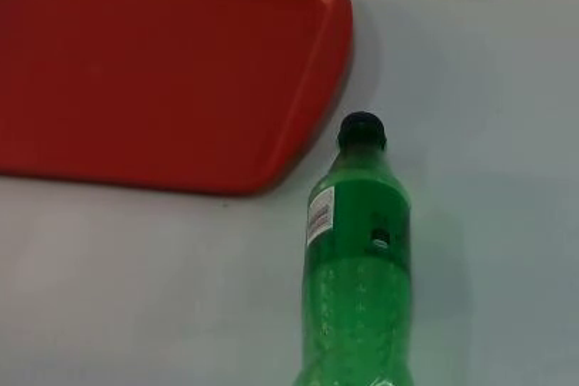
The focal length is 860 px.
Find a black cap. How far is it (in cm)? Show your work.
Position in the image: (362, 128)
Opposite edges: (340, 129), (383, 130)
Size in pixels = sqrt((383 - 340)^2 + (130 - 129)^2) = 43 px
Physical size: about 2.7 cm
Depth = focal length * physical size / size in pixels = 860 * 2.7 / 43 = 54.0 cm
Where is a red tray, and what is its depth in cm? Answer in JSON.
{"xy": [167, 77], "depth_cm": 64.5}
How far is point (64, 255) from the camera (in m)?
0.537
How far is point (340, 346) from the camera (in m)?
0.422
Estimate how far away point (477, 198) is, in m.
0.566
